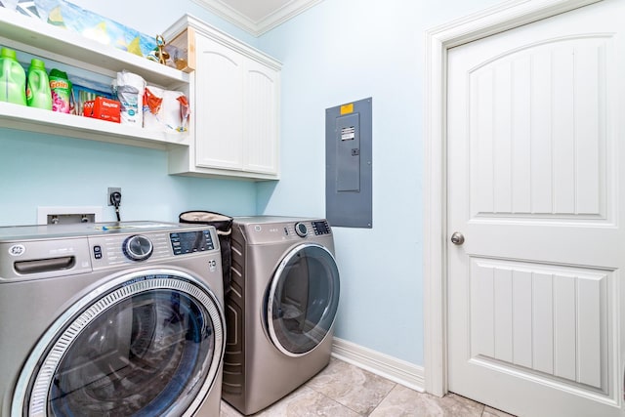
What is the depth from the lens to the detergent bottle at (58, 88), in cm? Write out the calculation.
Edges: (58, 69), (63, 113)
Real size across the line of sight ≈ 20.4 cm
Size in pixels = √((63 - 58)² + (113 - 69)²) = 44 px
Focal length ≈ 290 px
Distance = focal length · real size / size in pixels = 290 · 20.4 / 44 = 134.5 cm
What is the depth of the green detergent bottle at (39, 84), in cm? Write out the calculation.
Edges: (39, 59), (39, 108)
Real size across the line of sight ≈ 21.8 cm
Size in pixels = 108 - 59 = 49 px
Distance = focal length · real size / size in pixels = 290 · 21.8 / 49 = 129.0 cm
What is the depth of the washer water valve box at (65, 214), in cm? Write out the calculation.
Edges: (37, 215), (102, 215)
Real size across the line of sight ≈ 33.8 cm
Size in pixels = 102 - 37 = 65 px
Distance = focal length · real size / size in pixels = 290 · 33.8 / 65 = 150.8 cm
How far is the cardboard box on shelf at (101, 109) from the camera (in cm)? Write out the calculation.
Edges: (83, 104), (120, 112)
Real size across the line of sight ≈ 19.1 cm
Size in pixels = √((120 - 83)² + (112 - 104)²) = 38 px
Distance = focal length · real size / size in pixels = 290 · 19.1 / 38 = 145.8 cm
